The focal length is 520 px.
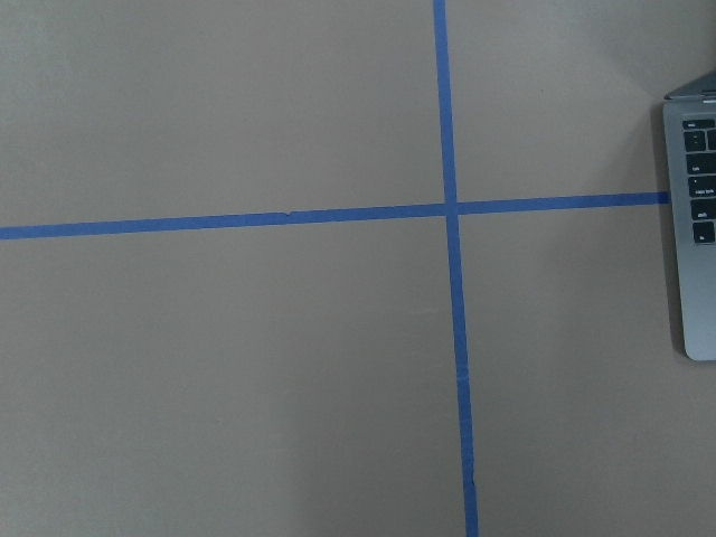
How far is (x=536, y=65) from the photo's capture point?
1.406ft

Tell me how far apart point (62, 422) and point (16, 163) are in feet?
0.700

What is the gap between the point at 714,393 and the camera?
16.44 inches

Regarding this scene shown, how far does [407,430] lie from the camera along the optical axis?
0.415 m

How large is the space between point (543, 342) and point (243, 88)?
32.0 cm

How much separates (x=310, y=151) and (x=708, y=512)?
434mm

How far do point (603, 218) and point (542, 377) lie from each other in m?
0.139

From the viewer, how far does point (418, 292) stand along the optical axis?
42.0 centimetres

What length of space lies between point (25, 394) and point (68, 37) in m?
0.294

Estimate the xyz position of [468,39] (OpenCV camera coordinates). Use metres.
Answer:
(0.091, -0.191, 0.429)

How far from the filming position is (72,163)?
42.4 centimetres

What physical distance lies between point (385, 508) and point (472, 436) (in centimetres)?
9.0

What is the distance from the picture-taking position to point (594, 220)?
0.423 meters

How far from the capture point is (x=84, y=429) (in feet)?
1.359

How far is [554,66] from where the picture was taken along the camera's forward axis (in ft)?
1.406

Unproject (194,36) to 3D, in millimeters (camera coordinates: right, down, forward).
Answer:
(-135, -194, 428)

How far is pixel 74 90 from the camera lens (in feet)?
1.398

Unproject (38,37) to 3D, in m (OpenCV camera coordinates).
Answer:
(-0.265, -0.193, 0.428)
